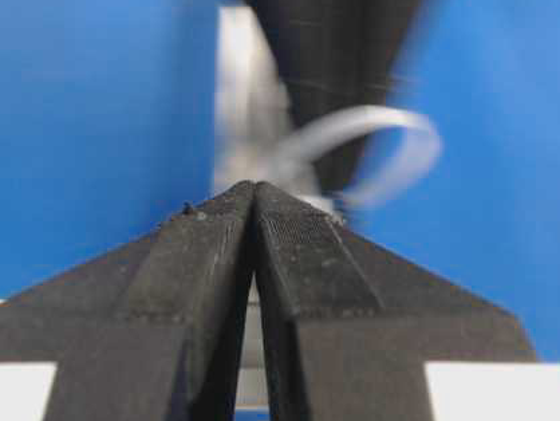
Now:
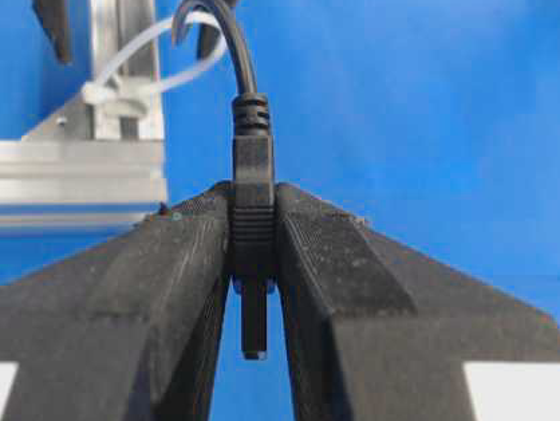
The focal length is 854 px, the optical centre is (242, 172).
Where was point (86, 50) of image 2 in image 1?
[223, 148]
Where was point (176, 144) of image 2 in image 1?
hidden
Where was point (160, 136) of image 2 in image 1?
hidden
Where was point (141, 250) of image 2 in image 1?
on the gripper
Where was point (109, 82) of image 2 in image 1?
hidden
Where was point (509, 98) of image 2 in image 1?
out of view
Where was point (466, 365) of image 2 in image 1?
on the gripper
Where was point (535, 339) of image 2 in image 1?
on the gripper
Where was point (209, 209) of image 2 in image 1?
on the gripper
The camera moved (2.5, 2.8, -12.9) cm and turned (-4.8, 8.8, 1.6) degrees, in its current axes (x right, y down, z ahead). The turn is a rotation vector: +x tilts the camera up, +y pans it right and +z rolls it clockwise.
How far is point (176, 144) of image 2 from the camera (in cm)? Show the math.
Same point in image 1: hidden, so can't triangulate
Depth by eye ~ 40.1 cm
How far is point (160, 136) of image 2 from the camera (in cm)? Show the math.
Same point in image 1: hidden, so can't triangulate
Depth by eye ~ 36.4 cm
